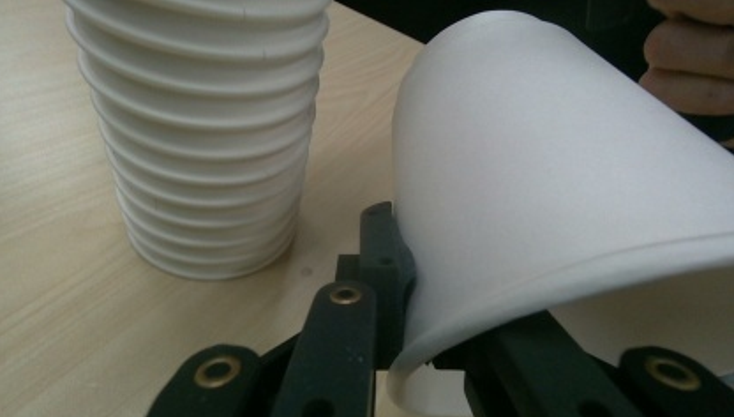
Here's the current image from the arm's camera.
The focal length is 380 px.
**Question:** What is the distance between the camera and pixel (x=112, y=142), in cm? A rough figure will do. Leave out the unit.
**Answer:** 15

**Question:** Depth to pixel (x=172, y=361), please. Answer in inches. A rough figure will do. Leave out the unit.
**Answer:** 6

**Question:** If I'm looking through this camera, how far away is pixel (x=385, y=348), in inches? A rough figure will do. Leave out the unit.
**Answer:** 3

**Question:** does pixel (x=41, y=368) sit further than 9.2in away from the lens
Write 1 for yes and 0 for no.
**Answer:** 0

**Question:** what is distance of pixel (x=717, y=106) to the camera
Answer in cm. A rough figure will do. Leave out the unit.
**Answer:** 15

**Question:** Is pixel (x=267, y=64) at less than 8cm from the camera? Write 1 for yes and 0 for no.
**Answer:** 0

